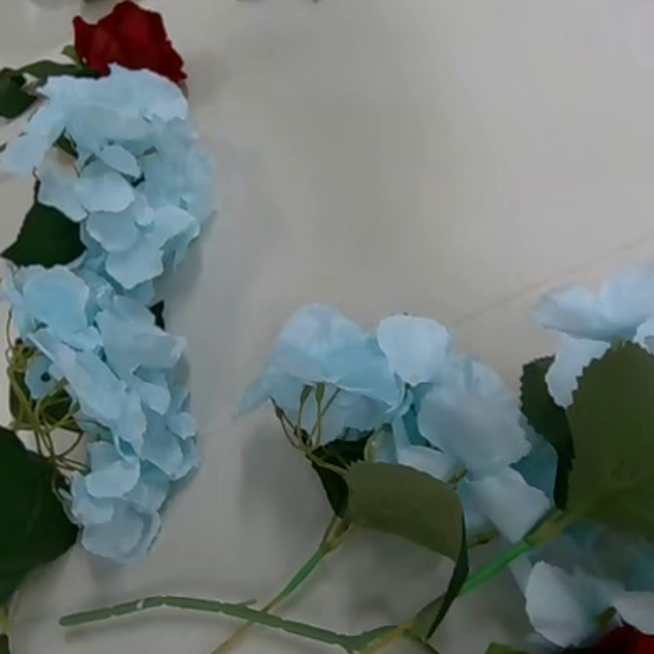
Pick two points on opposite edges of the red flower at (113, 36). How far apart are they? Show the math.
Physical span ≈ 7.5 cm
Opposite edges: (74, 33), (170, 42)
Span in pixels = √((170 - 74)² + (42 - 33)²) = 96 px
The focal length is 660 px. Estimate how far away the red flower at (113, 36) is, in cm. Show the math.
Distance = focal length × physical span / span in pixels = 660 × 7.5 / 96 = 51.6 cm
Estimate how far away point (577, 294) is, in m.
0.22
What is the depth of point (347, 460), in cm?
31.6
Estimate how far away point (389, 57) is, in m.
0.47
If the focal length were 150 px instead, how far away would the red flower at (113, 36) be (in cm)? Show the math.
Distance = focal length × physical span / span in pixels = 150 × 7.5 / 96 = 11.7 cm
